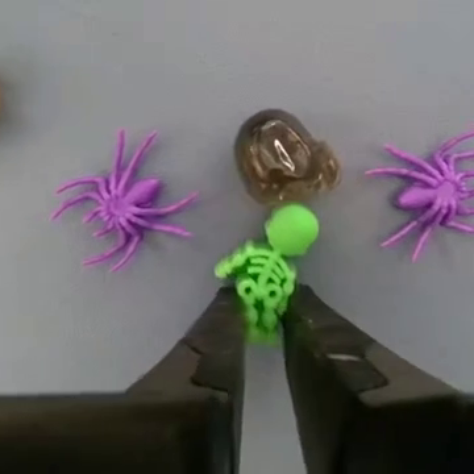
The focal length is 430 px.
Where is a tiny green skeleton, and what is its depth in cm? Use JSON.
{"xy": [263, 275], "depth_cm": 9.5}
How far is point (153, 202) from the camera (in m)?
0.104
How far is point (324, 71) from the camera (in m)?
0.101
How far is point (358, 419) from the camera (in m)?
0.061
